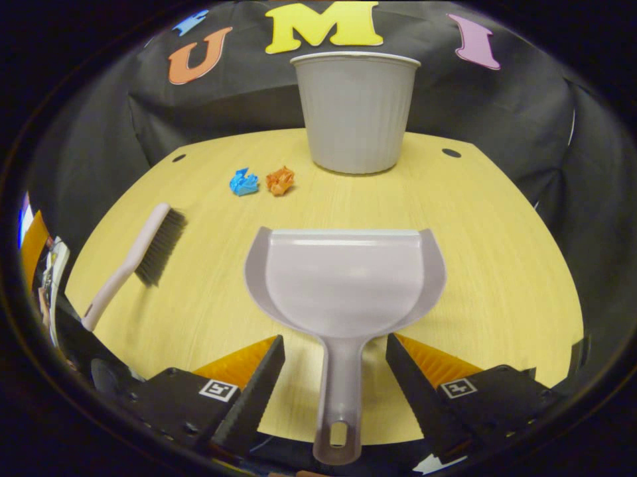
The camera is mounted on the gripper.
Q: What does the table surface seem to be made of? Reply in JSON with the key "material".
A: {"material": "wood"}
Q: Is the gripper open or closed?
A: The gripper is open.
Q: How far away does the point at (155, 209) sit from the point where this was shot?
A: Approximately 26.5 centimeters.
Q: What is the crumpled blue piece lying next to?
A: It is next to a crumpled orange piece.
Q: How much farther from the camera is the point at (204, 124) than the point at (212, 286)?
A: Approximately 42.0 centimeters.
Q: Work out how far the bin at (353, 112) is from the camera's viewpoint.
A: Approximately 28.6 centimeters.
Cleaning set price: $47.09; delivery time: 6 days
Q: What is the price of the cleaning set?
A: The cleaning set costs $47.09.
